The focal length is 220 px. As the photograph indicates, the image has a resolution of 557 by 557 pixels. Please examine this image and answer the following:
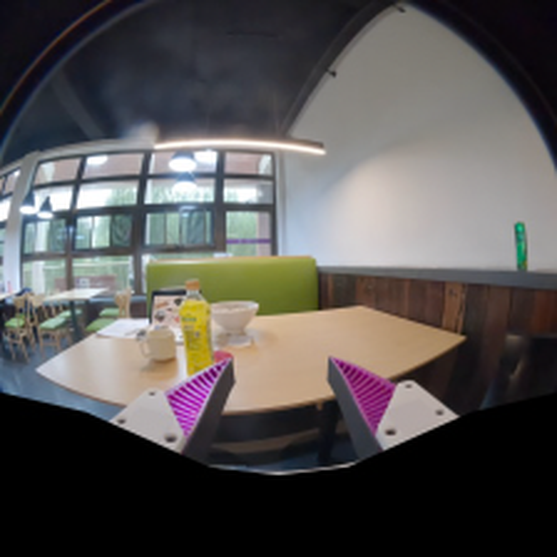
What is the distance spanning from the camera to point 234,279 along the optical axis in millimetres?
1518

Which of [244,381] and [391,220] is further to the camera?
[391,220]

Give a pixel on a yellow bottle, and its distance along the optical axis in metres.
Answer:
[195,329], 0.397 metres

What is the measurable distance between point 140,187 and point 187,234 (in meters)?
1.167

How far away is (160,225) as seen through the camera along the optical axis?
288.2 centimetres

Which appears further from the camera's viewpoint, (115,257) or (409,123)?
(115,257)

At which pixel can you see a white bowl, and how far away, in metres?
(234, 319), 0.648 metres

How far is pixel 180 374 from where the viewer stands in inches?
17.06

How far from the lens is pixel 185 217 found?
301.8 cm

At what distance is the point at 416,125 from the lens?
727 mm

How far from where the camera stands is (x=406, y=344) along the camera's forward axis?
0.551m

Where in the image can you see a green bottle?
[520,244]

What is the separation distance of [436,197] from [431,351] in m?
0.696

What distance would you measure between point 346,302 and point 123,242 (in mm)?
3210

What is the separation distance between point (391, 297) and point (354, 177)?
0.906 m

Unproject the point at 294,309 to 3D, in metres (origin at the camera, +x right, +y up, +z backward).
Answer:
(0.113, -0.246, -1.646)

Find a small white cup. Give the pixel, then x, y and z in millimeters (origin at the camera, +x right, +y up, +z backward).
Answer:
[160, 344], at (-310, -174, -483)

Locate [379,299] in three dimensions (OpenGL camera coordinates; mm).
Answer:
(509, -115, -1030)

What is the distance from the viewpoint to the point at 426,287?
28.93 inches

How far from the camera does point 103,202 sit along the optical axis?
2.448 m

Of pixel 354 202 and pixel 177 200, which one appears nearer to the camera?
pixel 354 202
